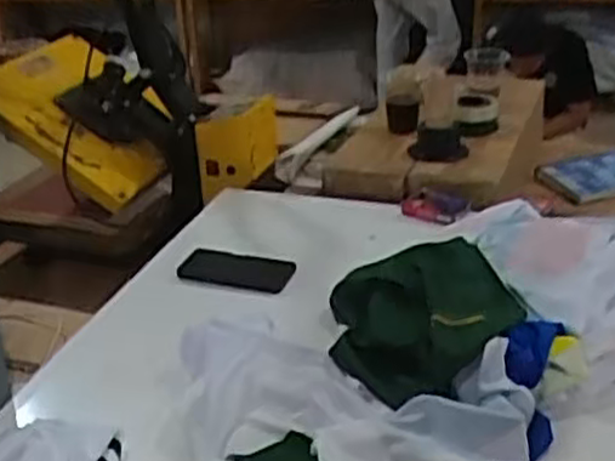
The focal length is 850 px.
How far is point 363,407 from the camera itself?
0.922 m

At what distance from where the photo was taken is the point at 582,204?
153.0cm

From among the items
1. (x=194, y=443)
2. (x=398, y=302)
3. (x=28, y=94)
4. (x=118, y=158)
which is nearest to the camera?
(x=194, y=443)

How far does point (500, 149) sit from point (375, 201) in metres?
0.223

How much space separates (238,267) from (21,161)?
36.28 inches

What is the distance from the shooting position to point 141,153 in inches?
66.28

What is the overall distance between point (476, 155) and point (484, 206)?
16.4cm

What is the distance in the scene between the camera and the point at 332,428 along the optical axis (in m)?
0.894

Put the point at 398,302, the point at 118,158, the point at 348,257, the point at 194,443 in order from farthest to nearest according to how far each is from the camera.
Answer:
the point at 118,158, the point at 348,257, the point at 398,302, the point at 194,443

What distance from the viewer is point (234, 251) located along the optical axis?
1.279 meters

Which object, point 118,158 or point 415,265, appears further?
point 118,158

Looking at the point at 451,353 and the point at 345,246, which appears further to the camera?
the point at 345,246

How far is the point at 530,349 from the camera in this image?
92.1cm

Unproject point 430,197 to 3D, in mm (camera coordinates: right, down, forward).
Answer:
(189, -52, 1320)

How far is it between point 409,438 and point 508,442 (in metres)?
0.099

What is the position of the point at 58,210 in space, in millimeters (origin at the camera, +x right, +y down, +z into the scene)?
(-481, -39, 1623)

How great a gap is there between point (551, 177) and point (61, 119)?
0.938m

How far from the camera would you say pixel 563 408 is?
91.0cm

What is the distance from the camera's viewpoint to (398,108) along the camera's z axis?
1.509 metres

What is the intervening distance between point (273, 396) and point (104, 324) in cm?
32.5

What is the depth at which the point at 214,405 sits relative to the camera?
955mm

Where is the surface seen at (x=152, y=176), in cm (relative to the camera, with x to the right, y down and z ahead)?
(-30.9, -10.8, 168.1)

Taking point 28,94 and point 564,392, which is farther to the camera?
point 28,94
